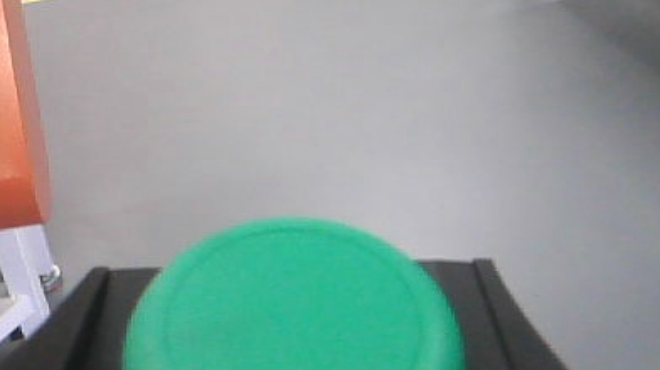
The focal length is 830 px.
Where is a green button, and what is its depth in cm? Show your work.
Position in the image: (293, 357)
Edge pixels: (123, 364), (462, 364)
Size in the image = 462 - 123 = 339 px
True size ≈ 3.3 cm
Distance from the camera = focal length × true size / size in the image = 830 × 3.3 / 339 = 8.1 cm
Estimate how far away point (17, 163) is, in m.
0.991
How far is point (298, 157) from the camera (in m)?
1.839
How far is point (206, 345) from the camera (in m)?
0.083
